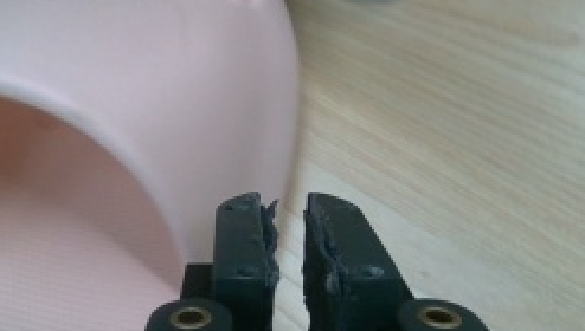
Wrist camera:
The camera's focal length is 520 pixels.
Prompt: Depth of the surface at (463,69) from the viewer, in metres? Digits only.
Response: 0.198

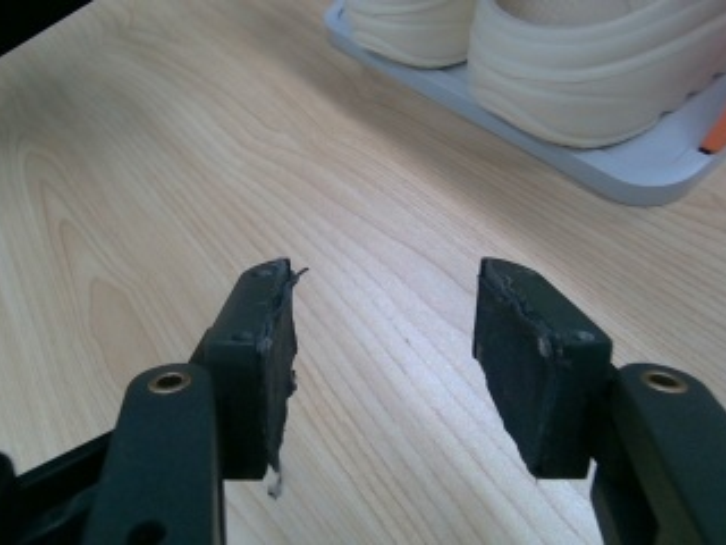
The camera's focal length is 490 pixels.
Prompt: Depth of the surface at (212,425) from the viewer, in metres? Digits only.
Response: 0.061

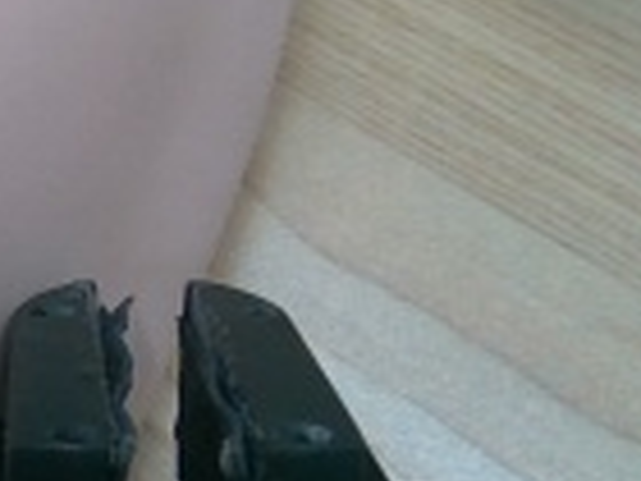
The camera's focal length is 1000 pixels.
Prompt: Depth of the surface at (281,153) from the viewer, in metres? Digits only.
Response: 0.153

